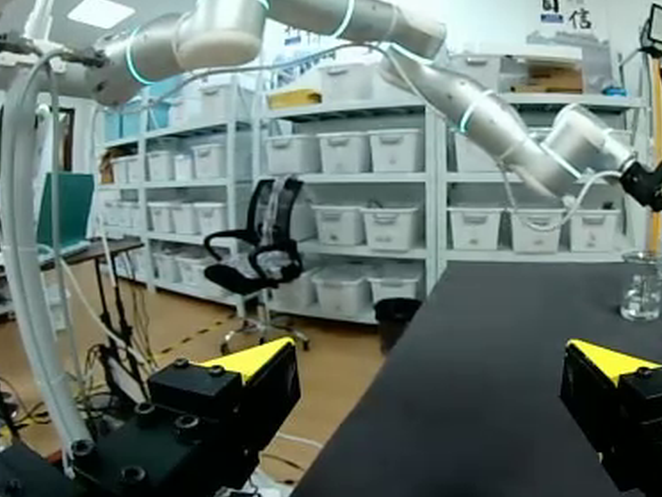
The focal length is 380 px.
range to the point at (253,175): 2.45 meters
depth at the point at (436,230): 1.94 meters
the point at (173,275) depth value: 3.03 meters
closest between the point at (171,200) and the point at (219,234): the point at (219,234)
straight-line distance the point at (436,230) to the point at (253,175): 1.26 meters
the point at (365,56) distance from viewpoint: 2.46 meters
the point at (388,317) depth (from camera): 1.93 meters
